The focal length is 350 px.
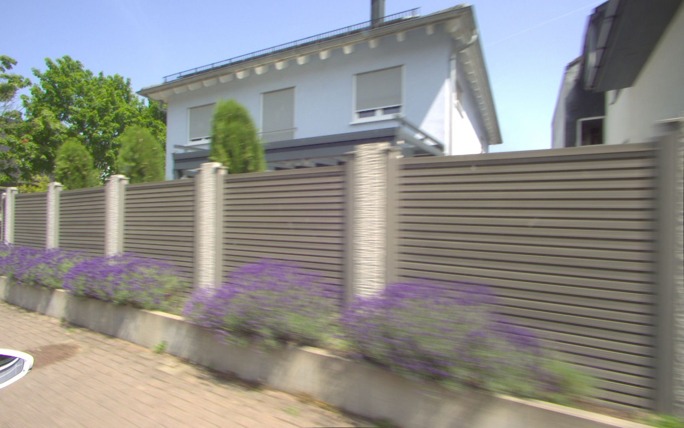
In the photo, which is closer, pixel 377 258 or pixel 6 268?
pixel 377 258

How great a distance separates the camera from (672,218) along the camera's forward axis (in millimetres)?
2226

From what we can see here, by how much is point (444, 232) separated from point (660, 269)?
1.40 m

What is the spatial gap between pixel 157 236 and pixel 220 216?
1.39 metres

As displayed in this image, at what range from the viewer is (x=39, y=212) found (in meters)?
7.31

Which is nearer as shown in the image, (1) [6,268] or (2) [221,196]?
(2) [221,196]

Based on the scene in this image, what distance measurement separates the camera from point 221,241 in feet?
14.4

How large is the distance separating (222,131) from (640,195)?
14.5 feet

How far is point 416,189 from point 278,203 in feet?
5.27

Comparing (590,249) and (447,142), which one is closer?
(590,249)

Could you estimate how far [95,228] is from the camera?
6.05 meters

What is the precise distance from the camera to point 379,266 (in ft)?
10.6

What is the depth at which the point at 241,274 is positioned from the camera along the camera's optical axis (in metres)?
4.03

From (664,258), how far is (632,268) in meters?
0.18

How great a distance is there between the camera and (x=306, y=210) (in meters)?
3.73

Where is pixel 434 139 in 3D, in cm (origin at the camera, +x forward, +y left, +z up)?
(707, -186, 156)

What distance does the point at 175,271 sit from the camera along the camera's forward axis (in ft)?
15.3

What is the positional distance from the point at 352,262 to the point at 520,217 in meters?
1.51

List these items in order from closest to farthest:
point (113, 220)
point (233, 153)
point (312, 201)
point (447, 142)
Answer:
point (312, 201), point (233, 153), point (113, 220), point (447, 142)

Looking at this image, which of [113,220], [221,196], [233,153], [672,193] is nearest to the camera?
[672,193]

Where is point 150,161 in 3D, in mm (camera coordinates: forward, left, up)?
(5945, 3255, 958)

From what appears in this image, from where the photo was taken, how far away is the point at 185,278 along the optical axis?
4.64m

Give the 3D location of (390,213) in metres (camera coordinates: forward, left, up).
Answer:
(3.19, -0.44, 0.06)
